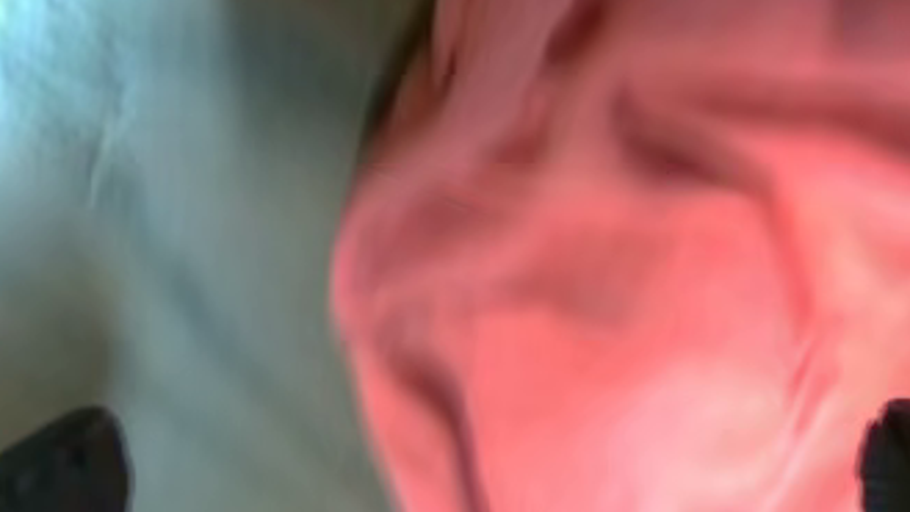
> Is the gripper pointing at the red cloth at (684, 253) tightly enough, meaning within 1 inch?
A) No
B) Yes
A
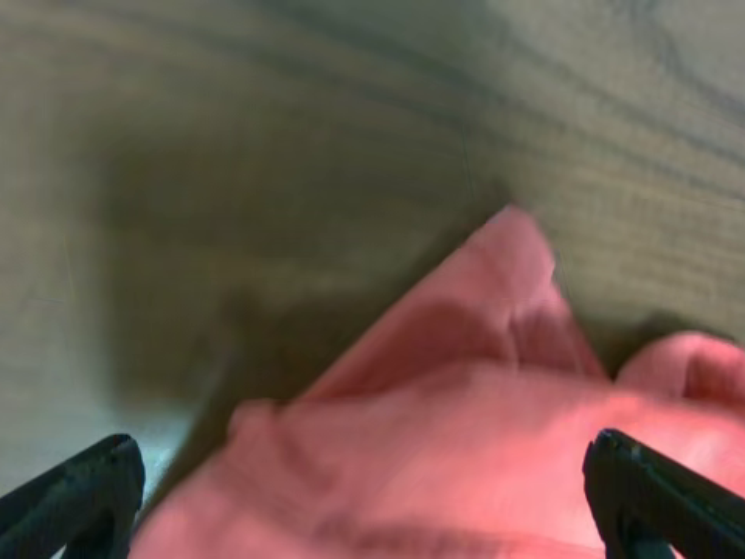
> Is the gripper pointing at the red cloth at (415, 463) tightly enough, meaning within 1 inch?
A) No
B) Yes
A
